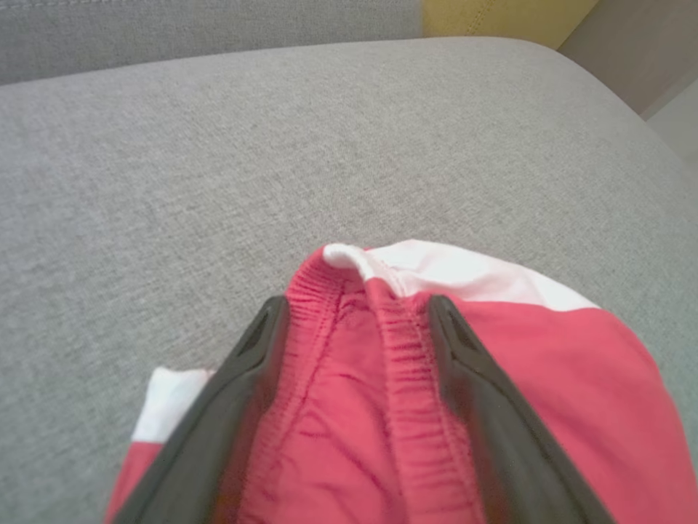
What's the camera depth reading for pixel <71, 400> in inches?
3.4

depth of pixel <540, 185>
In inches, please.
9.1

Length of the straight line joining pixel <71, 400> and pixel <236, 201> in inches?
3.3

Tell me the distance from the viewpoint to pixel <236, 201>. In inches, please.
5.5

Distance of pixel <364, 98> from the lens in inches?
8.6

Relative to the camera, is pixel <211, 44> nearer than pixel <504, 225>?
No.

